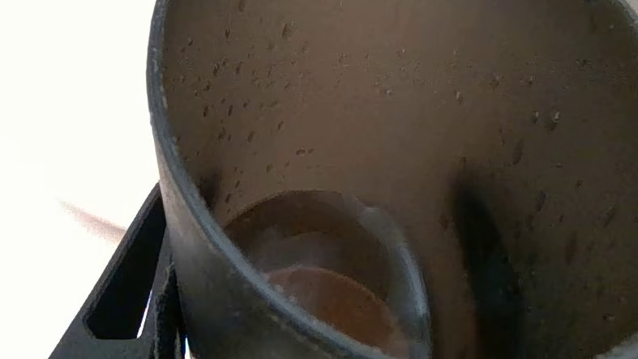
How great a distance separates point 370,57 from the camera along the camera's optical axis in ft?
0.47

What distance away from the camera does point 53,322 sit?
258 millimetres

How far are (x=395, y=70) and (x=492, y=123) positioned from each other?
2.9 centimetres

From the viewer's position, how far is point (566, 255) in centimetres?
11.4

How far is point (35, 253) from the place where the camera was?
0.28 meters

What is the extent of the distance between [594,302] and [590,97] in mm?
41

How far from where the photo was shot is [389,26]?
0.14m

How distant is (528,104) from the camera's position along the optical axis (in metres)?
0.12

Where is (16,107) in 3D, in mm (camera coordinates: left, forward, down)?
(208, 350, -50)

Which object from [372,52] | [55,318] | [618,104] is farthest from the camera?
[55,318]

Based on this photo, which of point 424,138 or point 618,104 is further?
point 424,138

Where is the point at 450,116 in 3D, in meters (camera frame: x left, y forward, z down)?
(-0.034, 0.143, -0.017)

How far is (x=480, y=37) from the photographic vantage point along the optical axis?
0.425 feet

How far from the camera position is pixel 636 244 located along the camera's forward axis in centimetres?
9.5

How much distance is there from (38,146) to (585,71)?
0.32 m

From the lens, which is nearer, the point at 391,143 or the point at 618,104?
the point at 618,104

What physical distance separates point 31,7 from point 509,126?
424 millimetres

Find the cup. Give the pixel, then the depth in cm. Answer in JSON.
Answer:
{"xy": [424, 172], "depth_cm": 15.6}
